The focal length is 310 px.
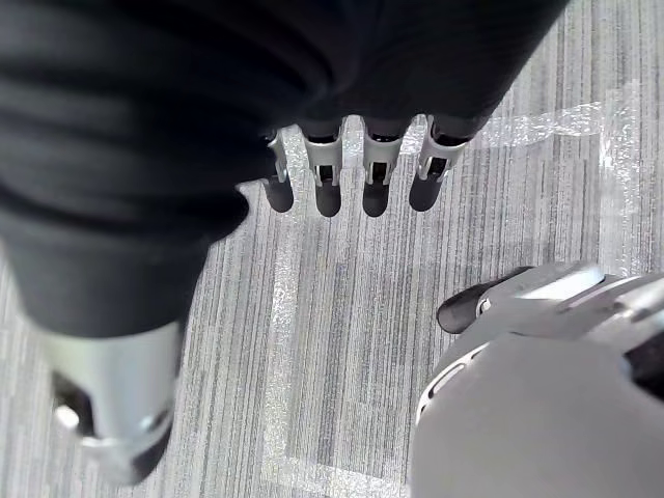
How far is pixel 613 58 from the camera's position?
0.49 metres

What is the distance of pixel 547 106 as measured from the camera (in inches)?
19.99

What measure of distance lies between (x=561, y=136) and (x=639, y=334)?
1.635 ft

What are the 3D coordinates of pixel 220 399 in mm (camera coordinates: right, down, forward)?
(-211, 283, 639)

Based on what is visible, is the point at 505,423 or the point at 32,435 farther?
the point at 32,435

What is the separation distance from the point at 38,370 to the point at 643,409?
1.12 metres

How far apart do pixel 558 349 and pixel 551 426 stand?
0.05 meters

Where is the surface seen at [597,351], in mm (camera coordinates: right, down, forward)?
(119, 39, 135)

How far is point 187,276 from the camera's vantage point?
0.208 feet

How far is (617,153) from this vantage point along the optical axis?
0.48 metres

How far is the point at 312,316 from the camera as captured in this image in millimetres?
591

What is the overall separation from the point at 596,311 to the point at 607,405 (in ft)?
0.24

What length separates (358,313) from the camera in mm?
567

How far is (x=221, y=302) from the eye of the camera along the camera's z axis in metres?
0.65

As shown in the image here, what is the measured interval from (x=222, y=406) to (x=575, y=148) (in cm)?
78.0

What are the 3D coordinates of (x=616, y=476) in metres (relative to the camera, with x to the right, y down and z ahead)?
(0.087, 0.064, 0.090)

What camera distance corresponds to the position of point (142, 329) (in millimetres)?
61

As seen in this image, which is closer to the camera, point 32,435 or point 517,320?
point 517,320

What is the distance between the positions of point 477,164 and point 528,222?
0.411 ft

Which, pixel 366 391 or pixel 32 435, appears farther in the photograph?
pixel 32 435

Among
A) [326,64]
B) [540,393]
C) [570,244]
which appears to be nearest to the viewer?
[326,64]

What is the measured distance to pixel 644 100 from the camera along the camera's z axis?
0.47m

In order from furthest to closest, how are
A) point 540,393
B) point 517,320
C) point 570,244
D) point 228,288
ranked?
point 228,288 > point 570,244 > point 517,320 > point 540,393
